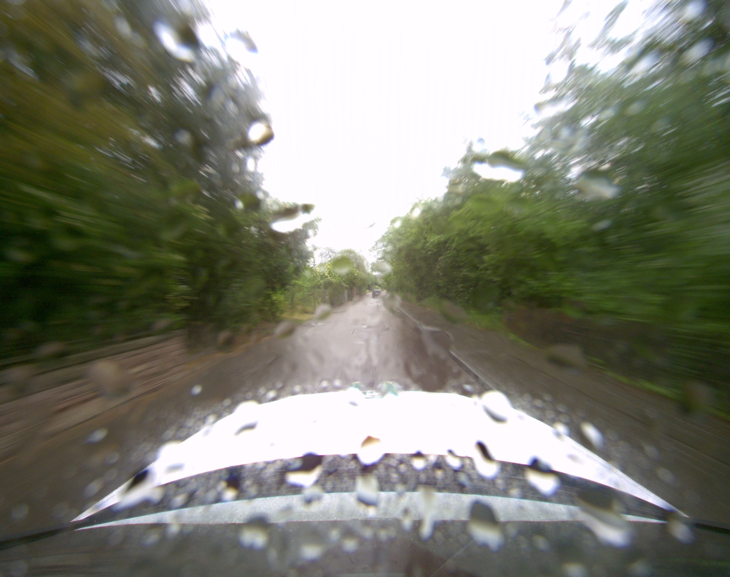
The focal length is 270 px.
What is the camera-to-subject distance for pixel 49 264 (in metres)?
2.88

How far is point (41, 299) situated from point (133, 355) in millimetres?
1231

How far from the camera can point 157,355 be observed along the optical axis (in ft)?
13.5

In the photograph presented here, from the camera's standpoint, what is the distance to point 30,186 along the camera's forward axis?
2.36m

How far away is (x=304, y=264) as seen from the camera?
12.6m

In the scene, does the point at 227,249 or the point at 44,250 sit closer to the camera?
the point at 44,250

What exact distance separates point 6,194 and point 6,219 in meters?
0.23

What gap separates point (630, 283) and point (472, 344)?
301 cm

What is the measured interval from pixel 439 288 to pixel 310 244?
7.73 m

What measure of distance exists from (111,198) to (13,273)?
3.96 feet

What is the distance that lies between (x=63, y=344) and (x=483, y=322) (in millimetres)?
8870

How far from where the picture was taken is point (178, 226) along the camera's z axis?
443 cm

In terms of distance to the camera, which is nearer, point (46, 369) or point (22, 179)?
point (22, 179)

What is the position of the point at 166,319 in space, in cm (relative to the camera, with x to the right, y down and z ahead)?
(-321, 50, 431)

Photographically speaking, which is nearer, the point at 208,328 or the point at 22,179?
the point at 22,179

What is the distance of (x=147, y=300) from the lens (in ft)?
13.0

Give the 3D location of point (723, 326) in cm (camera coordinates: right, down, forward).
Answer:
(358, 40, 277)

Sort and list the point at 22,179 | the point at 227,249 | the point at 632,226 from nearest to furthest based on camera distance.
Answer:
the point at 22,179 < the point at 632,226 < the point at 227,249

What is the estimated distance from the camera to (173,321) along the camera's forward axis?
14.6ft

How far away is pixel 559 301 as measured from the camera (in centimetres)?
546

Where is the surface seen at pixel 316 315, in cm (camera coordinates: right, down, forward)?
(-305, 160, 1556)

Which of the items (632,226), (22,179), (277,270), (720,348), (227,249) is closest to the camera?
(22,179)

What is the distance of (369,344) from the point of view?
294 inches
